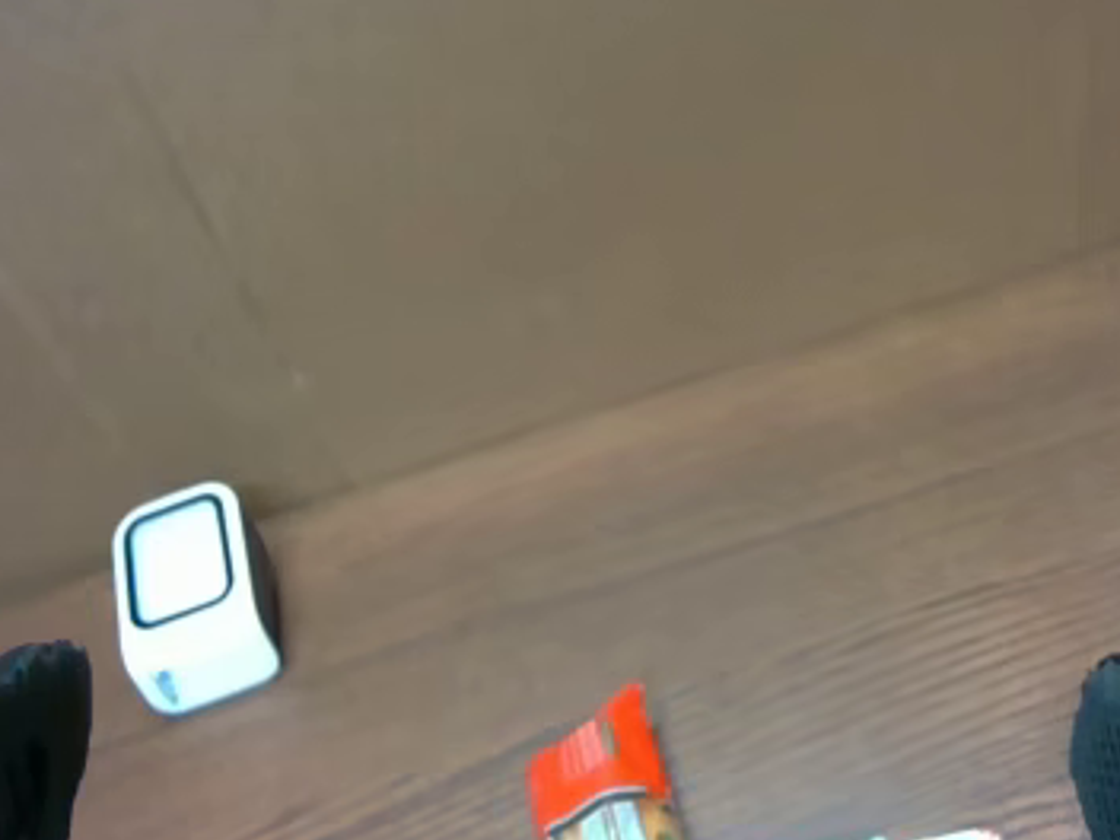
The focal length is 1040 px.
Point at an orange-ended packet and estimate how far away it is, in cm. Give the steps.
Location: (606, 822)
Edges: (536, 830), (670, 790)
Size in pixels = √((670 − 536)² + (830 − 790)²) = 140 px
Physical size ≈ 7.2 cm
Depth = focal length × physical size / size in pixels = 1040 × 7.2 / 140 = 53.5 cm
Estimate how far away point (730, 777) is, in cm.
56.5
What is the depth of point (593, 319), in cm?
76.3
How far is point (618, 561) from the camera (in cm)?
70.0
